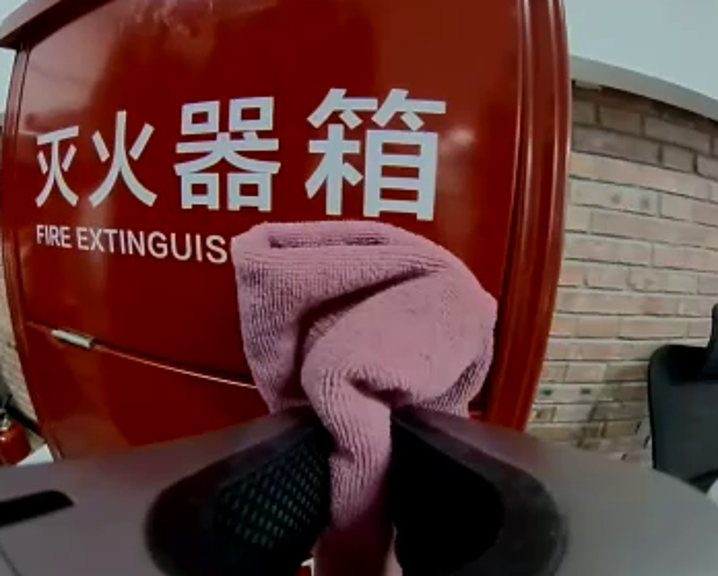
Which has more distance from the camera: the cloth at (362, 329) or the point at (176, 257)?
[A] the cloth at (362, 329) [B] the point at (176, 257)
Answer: [B] the point at (176, 257)
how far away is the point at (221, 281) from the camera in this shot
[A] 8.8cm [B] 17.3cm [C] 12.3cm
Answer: [C] 12.3cm
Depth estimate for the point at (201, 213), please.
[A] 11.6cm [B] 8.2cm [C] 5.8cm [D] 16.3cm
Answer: [A] 11.6cm
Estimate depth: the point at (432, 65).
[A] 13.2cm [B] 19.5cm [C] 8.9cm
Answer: [C] 8.9cm
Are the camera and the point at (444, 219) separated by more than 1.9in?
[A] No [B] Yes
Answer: [B] Yes
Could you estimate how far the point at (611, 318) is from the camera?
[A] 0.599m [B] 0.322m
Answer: [A] 0.599m
